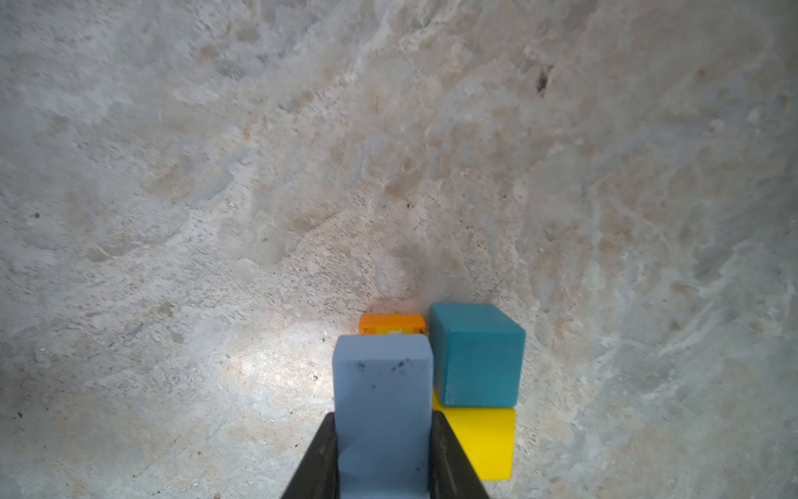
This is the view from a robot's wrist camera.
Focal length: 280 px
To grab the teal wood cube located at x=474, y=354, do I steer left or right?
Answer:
Right.
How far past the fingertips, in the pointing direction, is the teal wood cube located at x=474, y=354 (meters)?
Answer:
0.017 meters.
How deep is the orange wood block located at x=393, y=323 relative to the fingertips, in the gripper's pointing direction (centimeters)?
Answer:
3.5 centimeters.
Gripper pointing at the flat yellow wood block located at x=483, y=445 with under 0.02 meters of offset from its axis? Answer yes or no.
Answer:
No.
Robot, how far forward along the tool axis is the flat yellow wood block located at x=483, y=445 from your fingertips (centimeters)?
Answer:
0.7 centimeters.
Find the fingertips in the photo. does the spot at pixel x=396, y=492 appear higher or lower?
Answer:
Lower.
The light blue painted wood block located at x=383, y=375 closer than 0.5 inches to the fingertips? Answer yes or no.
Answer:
No.
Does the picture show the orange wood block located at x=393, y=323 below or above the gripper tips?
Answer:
Above.
